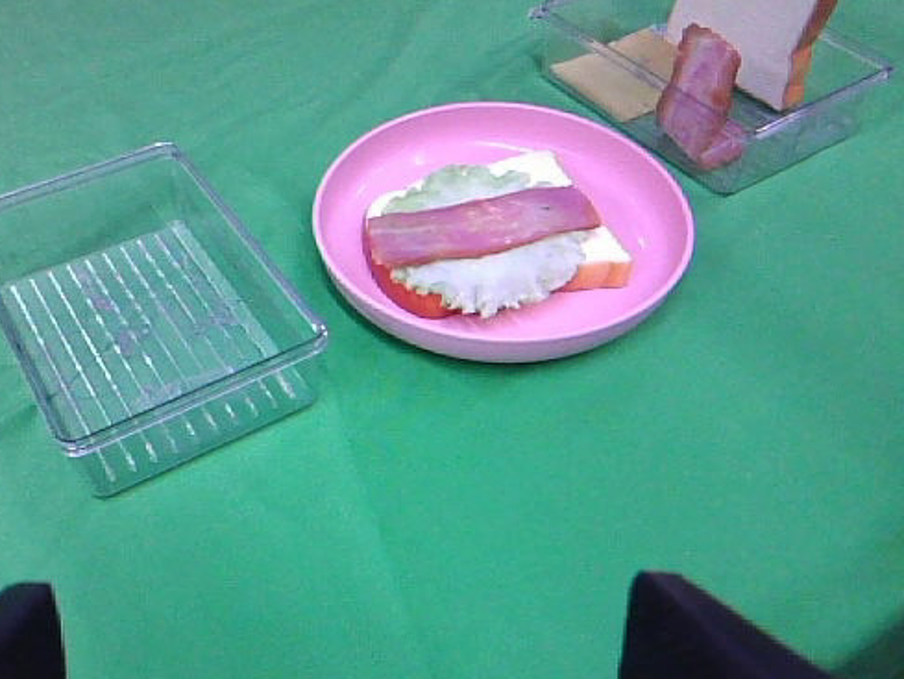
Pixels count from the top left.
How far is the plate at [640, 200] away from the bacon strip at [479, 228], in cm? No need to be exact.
11
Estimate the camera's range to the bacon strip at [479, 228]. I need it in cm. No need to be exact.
50
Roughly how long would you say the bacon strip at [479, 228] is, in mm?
126
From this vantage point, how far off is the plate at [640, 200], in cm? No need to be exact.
54
